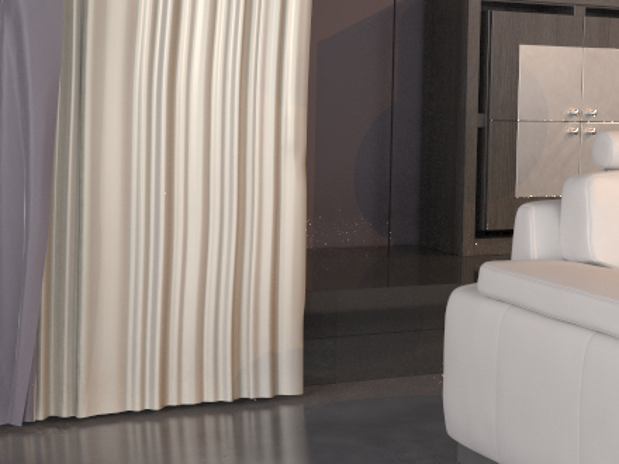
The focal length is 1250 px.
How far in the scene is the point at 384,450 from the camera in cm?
332

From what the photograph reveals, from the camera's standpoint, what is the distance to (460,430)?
3133 millimetres

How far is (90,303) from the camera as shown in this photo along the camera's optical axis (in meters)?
3.58

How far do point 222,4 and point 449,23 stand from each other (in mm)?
1542

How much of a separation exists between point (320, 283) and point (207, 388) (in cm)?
61

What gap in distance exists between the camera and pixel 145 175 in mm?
3600

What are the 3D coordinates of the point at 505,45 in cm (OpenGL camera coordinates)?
(77, 74, -485)

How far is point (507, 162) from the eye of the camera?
491cm

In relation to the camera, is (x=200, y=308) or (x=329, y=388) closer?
(x=200, y=308)

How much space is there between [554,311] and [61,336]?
1502 millimetres

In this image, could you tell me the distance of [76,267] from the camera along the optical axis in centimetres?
358

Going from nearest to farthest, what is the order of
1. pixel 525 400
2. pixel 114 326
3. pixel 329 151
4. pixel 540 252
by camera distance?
pixel 525 400, pixel 540 252, pixel 114 326, pixel 329 151

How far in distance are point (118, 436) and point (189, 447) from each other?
0.74 feet

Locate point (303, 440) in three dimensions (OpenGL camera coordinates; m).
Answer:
(-0.01, -0.56, -3.42)

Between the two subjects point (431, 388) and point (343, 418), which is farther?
point (431, 388)

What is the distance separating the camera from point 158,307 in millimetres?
3647

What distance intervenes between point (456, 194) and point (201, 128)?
61.6 inches

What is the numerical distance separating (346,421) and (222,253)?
606mm

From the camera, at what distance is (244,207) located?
3.74 m

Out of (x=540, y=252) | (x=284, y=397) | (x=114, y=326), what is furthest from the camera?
(x=284, y=397)

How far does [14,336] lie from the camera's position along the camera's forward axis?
3.40 meters

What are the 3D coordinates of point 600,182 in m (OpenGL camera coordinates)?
(0.72, 0.12, -3.05)
